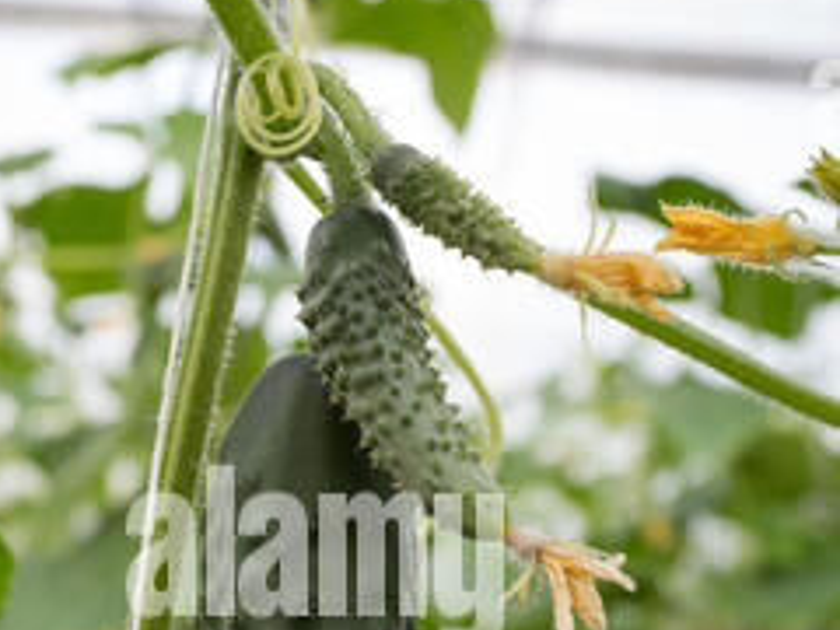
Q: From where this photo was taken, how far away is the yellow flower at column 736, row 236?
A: 17.5 in from the camera.
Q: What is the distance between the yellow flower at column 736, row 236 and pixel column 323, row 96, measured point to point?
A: About 3.0 in, straight-line.
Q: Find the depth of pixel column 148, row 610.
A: Around 18.2 in.
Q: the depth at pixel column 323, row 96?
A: Estimated at 17.8 in.
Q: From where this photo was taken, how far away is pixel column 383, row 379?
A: Roughly 16.4 in from the viewpoint.
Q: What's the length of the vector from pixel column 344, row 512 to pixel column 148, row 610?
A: Somewhere around 1.7 in.
